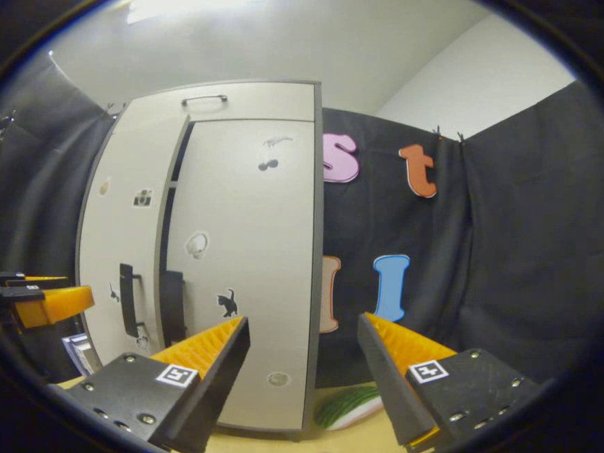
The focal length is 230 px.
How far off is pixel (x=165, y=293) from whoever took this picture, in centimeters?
32.3 cm
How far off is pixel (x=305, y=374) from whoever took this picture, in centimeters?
33.0 cm
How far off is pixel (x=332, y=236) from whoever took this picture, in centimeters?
74.7 cm
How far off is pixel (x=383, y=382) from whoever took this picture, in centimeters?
8.0 cm
